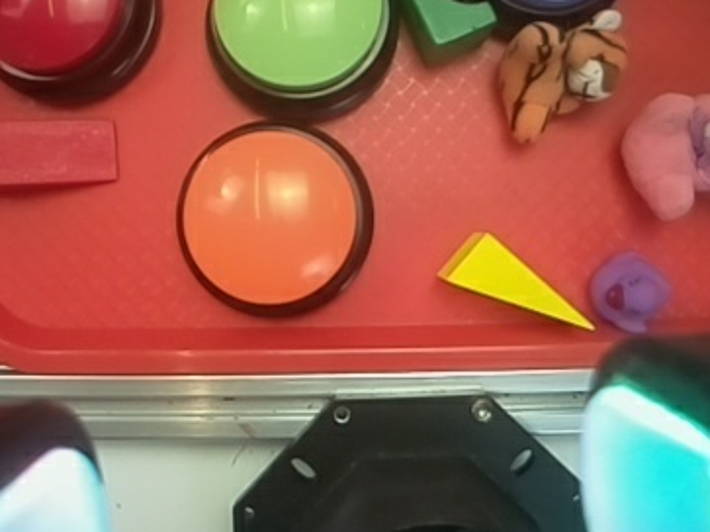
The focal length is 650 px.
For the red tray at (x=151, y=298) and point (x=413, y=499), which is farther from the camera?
red tray at (x=151, y=298)
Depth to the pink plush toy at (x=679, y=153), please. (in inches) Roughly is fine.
11
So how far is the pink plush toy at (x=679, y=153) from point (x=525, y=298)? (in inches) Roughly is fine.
4
